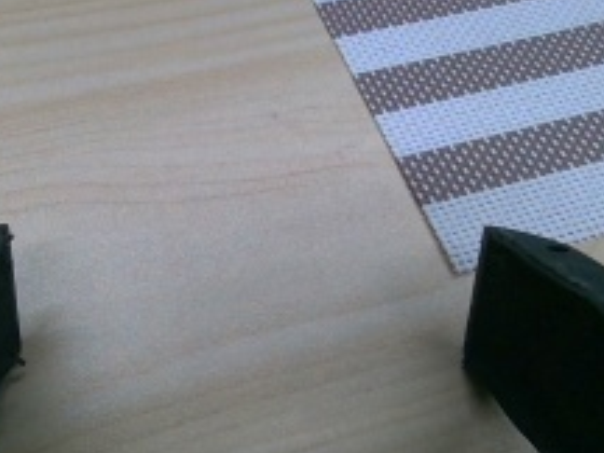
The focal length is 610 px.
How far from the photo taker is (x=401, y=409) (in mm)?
103

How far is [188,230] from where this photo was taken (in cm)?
11.2

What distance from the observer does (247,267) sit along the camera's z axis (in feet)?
0.36

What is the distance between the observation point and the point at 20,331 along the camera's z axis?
0.318ft

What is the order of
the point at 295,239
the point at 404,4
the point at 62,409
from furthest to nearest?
the point at 404,4 > the point at 295,239 > the point at 62,409

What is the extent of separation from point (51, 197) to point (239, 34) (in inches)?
2.26

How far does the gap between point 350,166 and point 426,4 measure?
0.05m

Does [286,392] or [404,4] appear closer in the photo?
[286,392]

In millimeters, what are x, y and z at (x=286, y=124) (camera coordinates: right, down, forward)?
(-4, -21, 128)

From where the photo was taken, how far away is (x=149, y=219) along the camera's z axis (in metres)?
0.11

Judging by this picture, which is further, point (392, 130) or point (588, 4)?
point (588, 4)

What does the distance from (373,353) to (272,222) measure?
0.098ft

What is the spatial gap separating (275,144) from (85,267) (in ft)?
0.15

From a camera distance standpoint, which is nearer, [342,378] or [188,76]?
[342,378]

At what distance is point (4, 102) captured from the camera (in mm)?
120

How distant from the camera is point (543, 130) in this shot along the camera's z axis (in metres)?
0.14

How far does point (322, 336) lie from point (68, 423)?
4.5cm

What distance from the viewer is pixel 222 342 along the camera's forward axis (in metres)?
0.10

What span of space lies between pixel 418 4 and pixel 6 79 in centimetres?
9.6

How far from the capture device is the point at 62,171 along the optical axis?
114 millimetres

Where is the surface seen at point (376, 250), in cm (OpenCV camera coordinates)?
(1.3, 0.4, 11.6)

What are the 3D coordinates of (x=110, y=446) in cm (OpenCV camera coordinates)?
(-3.0, 3.5, 9.2)

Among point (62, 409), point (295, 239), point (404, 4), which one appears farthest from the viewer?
point (404, 4)
